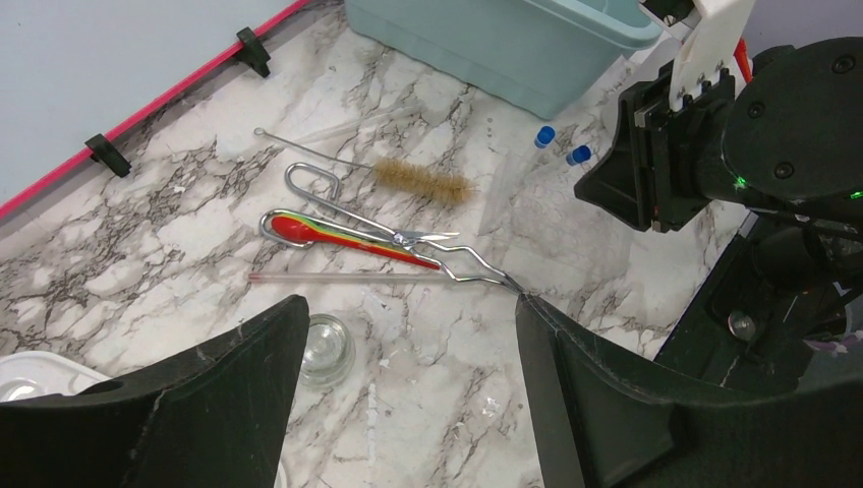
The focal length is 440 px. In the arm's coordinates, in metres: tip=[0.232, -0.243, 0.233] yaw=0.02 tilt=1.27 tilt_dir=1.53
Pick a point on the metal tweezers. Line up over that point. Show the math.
Metal tweezers: pixel (403, 239)
Going straight down, the gripper lands at: (366, 376)
Error right in the image ≈ 0.024 m
Error up in the image ≈ 0.114 m
Image right, in the arm's axes = (cos(yaw), sin(yaw)) = (cos(0.02), sin(0.02)) = (1.000, 0.020)
Image up, in the arm's axes = (-sin(yaw), cos(yaw)) = (-0.020, 1.000)
Move = error right × image right + error up × image up = 0.024 × (1.000, 0.020) + 0.114 × (-0.020, 1.000) = (0.022, 0.114) m
Target = tip + move = (0.232, -0.243) + (0.022, 0.114) = (0.254, -0.129) m
Length of the move = √(0.022² + 0.114²) = 0.116 m
Already lined up (within 0.02 m)? 0.116 ≥ 0.02, so no
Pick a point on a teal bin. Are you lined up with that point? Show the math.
Teal bin: pixel (531, 50)
Going straight down, the gripper lands at: (366, 376)
Error right in the image ≈ 0.120 m
Error up in the image ≈ 0.267 m
Image right, in the arm's axes = (cos(yaw), sin(yaw)) = (cos(0.02), sin(0.02)) = (1.000, 0.020)
Image up, in the arm's axes = (-sin(yaw), cos(yaw)) = (-0.020, 1.000)
Move = error right × image right + error up × image up = 0.120 × (1.000, 0.020) + 0.267 × (-0.020, 1.000) = (0.115, 0.269) m
Target = tip + move = (0.232, -0.243) + (0.115, 0.269) = (0.347, 0.026) m
Length of the move = √(0.115² + 0.269²) = 0.293 m
Lined up (within 0.02 m)? 0.293 ≥ 0.02, so no
